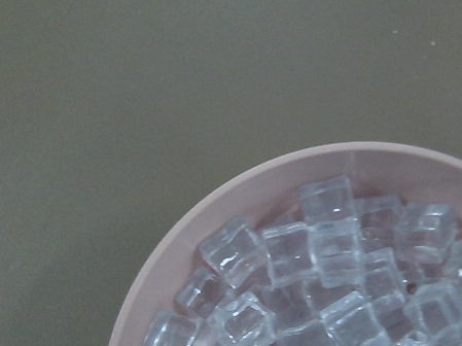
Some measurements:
Width across the ice at [234, 251], please. I need it in mm. About 25mm
Please report the distance between the lens and the ice at [234, 251]. I need it in mm. About 218mm
